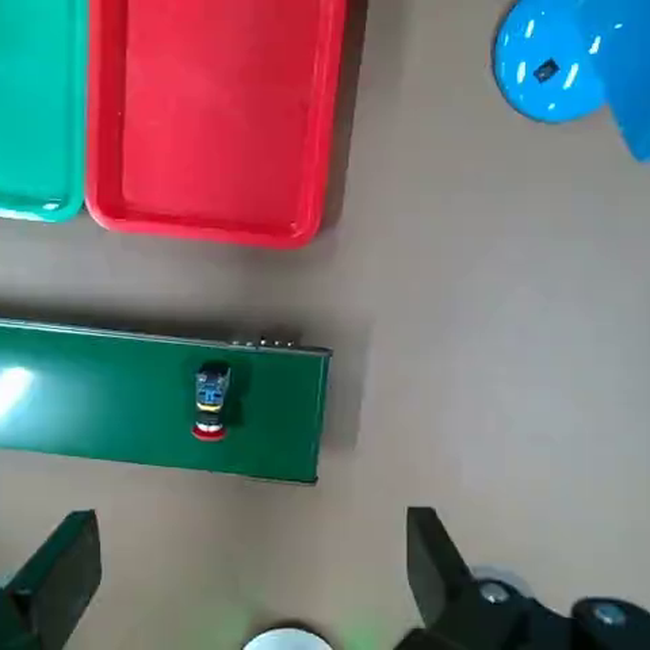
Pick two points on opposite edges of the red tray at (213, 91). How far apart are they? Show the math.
Physical size ≈ 25.9 cm
Edges: (89, 117), (331, 124)
Size in the image = √((331 - 89)² + (124 - 117)²) = 242 px
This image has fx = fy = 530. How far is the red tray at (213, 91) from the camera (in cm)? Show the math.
Depth = focal length · physical size / size in the image = 530 · 25.9 / 242 = 56.7 cm
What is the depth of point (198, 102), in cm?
57.7
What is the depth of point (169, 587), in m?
0.722
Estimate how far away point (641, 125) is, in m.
0.287
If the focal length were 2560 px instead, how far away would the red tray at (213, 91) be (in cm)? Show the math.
Depth = focal length · physical size / size in the image = 2560 · 25.9 / 242 = 274.0 cm
